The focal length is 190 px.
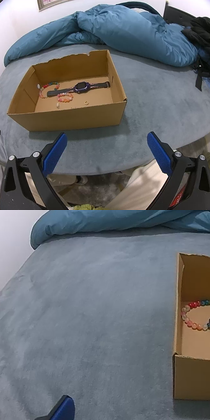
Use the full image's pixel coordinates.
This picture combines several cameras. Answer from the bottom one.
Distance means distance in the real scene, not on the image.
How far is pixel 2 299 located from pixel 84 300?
35.4 cm

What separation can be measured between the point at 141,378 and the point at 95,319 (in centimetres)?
16.9

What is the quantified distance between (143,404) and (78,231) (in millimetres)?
753

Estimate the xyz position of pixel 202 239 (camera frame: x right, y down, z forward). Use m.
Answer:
(0.317, -0.278, 0.569)

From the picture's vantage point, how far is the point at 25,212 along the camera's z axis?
1.556 meters

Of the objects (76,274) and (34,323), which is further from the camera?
(76,274)

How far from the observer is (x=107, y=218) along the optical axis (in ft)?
2.233

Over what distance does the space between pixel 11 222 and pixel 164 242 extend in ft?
4.818

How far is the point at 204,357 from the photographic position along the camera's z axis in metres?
0.270

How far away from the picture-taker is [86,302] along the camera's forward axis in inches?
17.77

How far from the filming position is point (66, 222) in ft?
2.535

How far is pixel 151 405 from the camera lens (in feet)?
0.798

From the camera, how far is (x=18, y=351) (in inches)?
15.60

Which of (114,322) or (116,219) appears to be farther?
(116,219)

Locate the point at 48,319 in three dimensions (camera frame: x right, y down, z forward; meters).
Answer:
(-0.133, 0.008, 0.443)

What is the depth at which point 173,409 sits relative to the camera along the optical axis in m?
0.228

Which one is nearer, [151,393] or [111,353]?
[151,393]
